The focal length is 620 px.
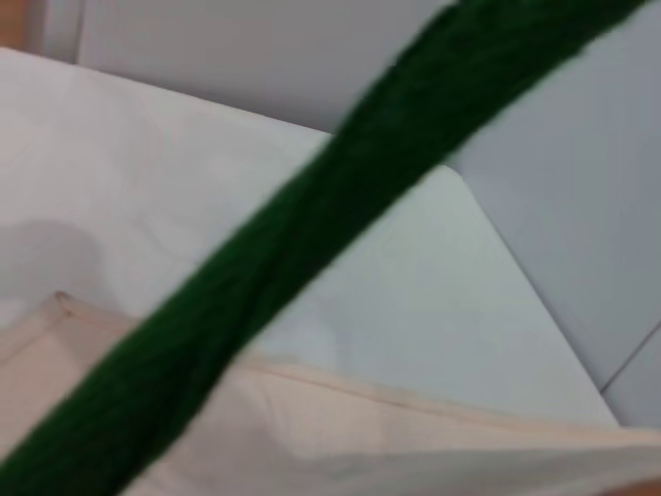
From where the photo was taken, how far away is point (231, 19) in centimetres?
61.9

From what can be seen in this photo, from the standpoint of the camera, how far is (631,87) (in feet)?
1.66

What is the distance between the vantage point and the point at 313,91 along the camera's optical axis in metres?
0.67

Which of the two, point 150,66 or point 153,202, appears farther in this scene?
point 150,66

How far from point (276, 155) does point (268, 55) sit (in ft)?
0.46

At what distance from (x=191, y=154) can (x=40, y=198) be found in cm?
13.6

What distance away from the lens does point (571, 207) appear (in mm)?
546

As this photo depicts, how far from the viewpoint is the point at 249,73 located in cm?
65.2

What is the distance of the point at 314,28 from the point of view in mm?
638

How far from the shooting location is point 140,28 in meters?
0.61

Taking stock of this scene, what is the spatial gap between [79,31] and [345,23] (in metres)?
0.26

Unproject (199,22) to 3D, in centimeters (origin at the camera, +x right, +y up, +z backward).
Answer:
(-13.4, 22.2, -61.5)

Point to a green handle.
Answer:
(270,280)

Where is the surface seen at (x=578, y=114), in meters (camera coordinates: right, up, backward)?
(0.213, 0.119, -0.556)

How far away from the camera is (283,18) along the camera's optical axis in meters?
0.63

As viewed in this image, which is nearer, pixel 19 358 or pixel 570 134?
pixel 19 358

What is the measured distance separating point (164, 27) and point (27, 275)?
342 millimetres

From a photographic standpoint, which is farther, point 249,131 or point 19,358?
point 249,131
